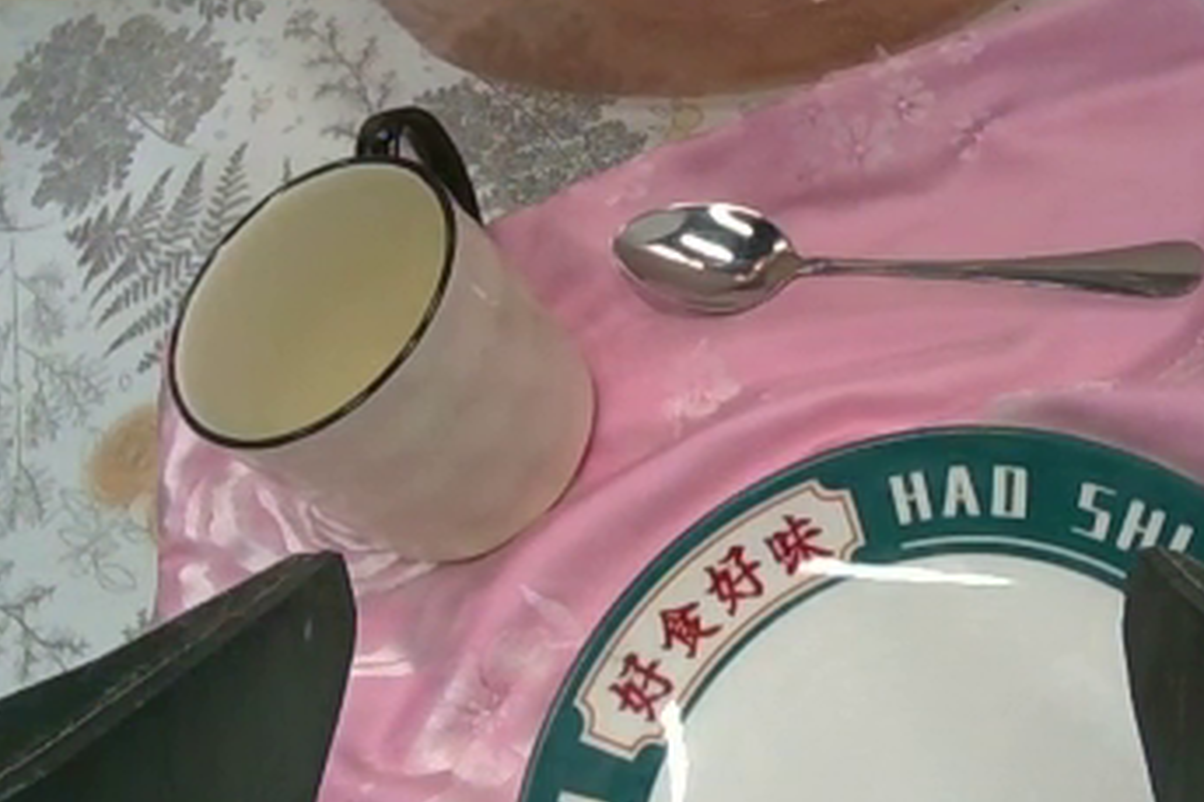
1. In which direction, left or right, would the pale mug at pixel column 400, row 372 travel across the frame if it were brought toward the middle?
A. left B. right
B.
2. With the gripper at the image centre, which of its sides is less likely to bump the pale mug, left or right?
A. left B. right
B.
